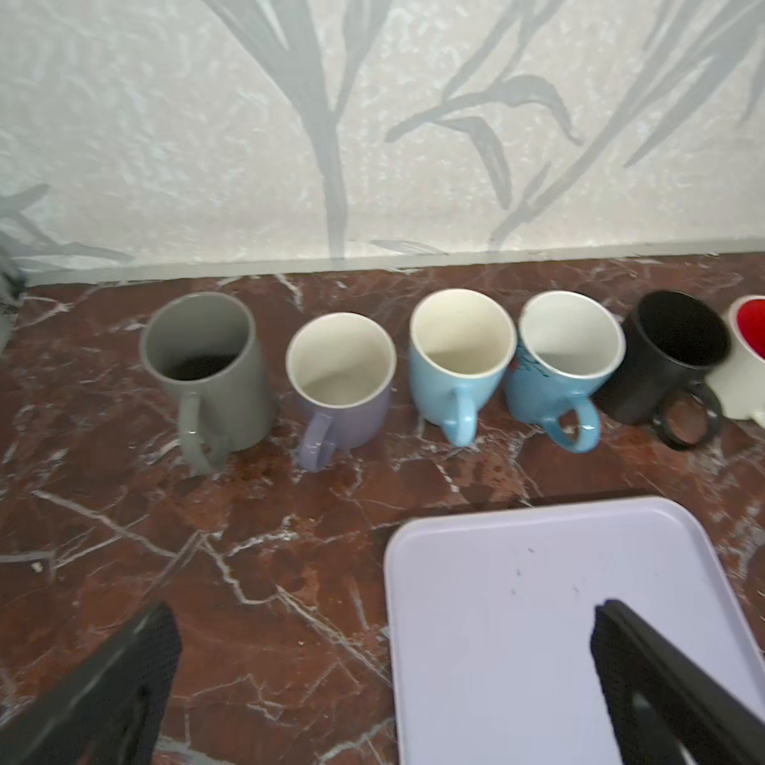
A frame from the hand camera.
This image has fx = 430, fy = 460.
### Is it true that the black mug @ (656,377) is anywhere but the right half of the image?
no

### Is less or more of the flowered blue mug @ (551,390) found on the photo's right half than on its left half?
more

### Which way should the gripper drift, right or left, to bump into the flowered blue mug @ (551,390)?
right

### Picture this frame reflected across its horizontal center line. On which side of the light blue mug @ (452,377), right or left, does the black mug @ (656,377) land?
right

